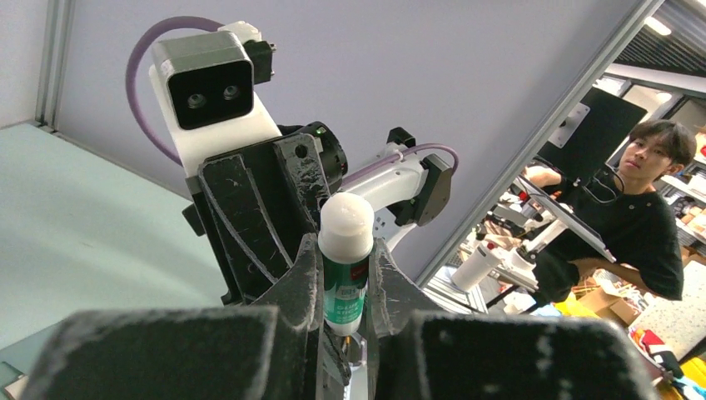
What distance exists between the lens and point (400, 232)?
19.93 inches

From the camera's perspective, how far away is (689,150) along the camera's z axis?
1230 mm

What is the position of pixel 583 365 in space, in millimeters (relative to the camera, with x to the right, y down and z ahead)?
(20, 14, 31)

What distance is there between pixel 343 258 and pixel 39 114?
3.559 ft

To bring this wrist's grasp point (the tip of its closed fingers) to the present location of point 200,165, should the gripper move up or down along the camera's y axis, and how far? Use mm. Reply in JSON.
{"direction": "up", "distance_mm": 37}

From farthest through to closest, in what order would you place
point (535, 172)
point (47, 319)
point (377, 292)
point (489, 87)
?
point (535, 172), point (489, 87), point (47, 319), point (377, 292)

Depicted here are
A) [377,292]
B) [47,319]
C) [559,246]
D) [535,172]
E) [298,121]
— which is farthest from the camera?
[559,246]

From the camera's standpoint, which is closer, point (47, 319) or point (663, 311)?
point (47, 319)

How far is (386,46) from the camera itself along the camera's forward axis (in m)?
0.755

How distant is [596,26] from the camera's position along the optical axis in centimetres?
71.1

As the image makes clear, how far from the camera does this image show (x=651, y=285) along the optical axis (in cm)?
138.0

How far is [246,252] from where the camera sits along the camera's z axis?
0.185m

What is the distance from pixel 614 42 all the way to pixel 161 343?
0.919 metres

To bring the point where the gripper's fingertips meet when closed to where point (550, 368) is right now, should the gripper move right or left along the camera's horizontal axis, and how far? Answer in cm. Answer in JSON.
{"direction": "right", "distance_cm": 1.8}

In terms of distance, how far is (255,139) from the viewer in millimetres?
210

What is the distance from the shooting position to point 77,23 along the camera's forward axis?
78.1cm

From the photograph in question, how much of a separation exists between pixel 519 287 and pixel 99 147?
1.564 m

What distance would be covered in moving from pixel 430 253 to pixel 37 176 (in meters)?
0.898

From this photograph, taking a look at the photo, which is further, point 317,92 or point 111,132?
point 111,132

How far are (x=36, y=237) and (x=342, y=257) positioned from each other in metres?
0.720

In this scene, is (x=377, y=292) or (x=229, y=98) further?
(x=229, y=98)

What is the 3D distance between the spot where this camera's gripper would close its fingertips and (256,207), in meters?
0.066

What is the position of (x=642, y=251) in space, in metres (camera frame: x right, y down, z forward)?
(1.119, 0.198, 1.383)

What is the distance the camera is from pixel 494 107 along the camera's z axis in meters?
0.794

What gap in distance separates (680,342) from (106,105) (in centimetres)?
451.6

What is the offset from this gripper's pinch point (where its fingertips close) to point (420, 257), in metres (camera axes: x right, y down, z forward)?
(0.177, 0.137, 0.829)

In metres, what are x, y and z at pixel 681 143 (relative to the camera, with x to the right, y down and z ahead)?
(1.127, -0.196, 1.226)
